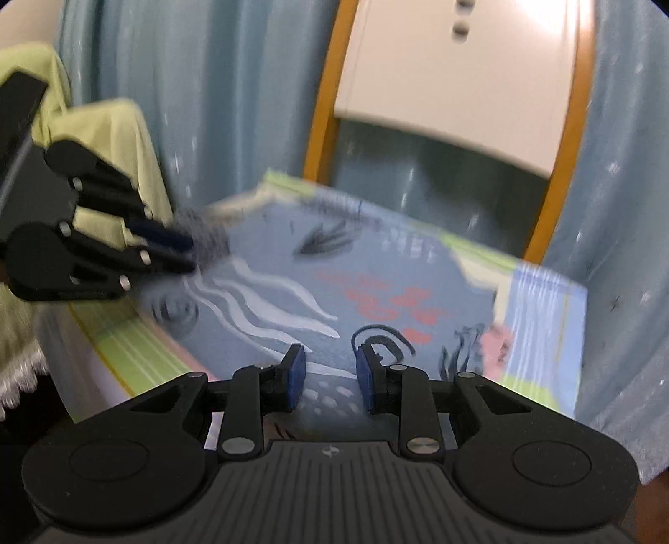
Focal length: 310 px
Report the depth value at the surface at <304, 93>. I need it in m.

The distance between the lens and the surface at <304, 93> is 0.416 m.

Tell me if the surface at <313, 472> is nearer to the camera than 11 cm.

Yes.

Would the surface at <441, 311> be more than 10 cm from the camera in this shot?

Yes.

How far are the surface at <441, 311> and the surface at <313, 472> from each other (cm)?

In the real scene, the surface at <441, 311> and the surface at <313, 472> are separated by 15.9 cm, point to point.

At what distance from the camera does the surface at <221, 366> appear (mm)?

In this image, the depth of the surface at <221, 366> is roughly 148 mm.

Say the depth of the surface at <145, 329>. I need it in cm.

In camera coordinates, the surface at <145, 329> has a depth of 17.5 cm.

